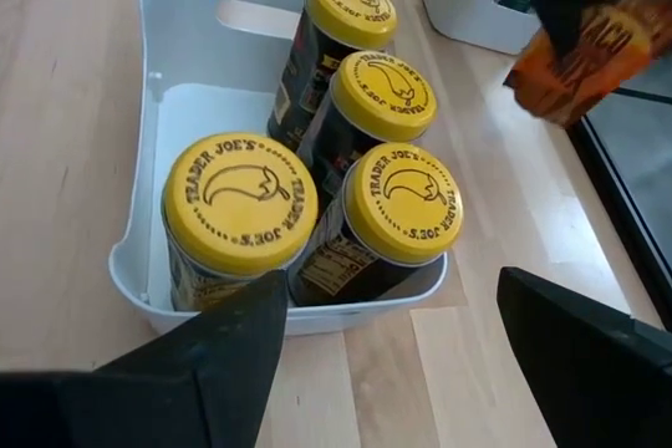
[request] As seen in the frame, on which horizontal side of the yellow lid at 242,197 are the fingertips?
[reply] right
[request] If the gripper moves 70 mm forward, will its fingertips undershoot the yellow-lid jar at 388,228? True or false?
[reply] False
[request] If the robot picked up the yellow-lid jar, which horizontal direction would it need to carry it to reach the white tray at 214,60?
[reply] left
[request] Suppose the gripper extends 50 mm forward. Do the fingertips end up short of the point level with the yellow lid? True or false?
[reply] False
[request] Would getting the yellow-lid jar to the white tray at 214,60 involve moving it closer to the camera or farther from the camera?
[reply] farther
